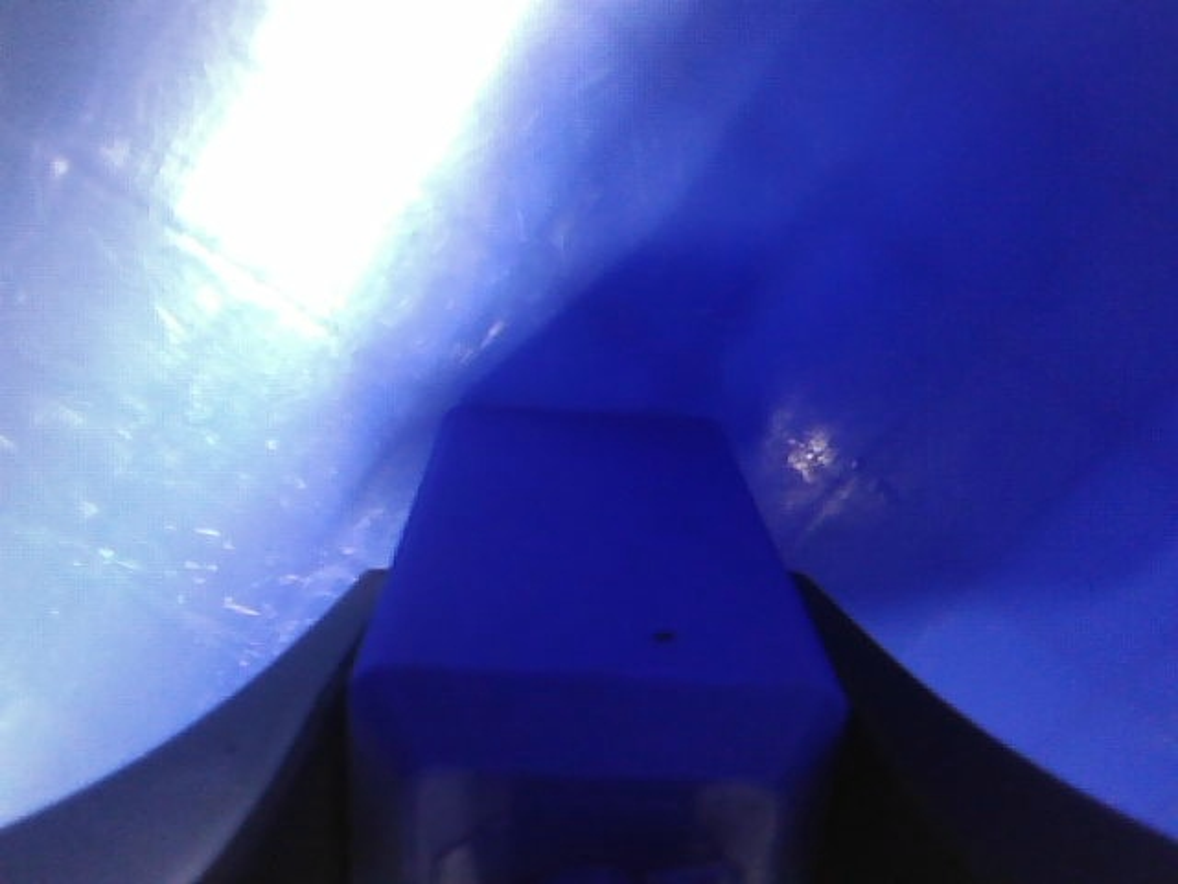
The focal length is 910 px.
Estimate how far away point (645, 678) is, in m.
0.073
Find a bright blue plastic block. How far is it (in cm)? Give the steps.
Position in the image: (595, 686)
Edge pixels: (363, 647), (819, 647)
Apparent span = 819 - 363 = 456 px
Real span: about 3.9 cm
Distance = focal length * real span / apparent span = 910 * 3.9 / 456 = 7.8 cm
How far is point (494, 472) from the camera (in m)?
0.112
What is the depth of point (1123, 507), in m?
0.160
